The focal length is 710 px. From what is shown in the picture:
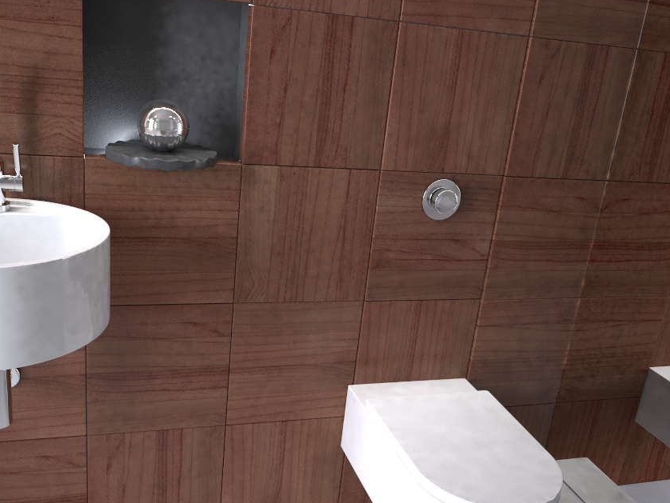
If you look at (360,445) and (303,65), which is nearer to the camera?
(303,65)

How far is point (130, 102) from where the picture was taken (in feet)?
4.95

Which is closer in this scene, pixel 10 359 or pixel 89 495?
pixel 10 359

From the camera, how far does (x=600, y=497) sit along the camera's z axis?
5.91 ft

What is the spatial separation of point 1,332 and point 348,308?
32.7 inches

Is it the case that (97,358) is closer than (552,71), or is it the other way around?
(97,358)

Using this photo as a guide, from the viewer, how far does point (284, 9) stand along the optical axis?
4.71 ft

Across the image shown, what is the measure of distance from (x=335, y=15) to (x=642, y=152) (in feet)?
2.61

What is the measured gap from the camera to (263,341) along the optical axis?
1.65m

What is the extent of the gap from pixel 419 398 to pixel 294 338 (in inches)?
13.0

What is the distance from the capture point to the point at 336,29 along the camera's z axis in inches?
58.2

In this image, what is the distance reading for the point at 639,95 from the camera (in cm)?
169

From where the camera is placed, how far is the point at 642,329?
1673 mm

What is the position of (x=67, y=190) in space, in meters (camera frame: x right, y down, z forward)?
(-0.53, -0.12, 1.41)

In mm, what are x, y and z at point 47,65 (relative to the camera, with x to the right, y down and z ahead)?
(-537, -348, 1333)

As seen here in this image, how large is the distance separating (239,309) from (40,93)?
23.9 inches

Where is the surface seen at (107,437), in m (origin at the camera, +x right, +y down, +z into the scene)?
(-0.52, 0.42, 1.61)

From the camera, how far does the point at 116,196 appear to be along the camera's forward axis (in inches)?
57.0

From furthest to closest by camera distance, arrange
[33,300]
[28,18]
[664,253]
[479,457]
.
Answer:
[664,253] > [479,457] > [28,18] > [33,300]

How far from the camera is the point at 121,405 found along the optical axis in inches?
62.7

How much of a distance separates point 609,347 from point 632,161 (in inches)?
18.2

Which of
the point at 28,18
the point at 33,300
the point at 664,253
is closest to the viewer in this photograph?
the point at 33,300

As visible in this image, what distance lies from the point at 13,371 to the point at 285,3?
95 centimetres
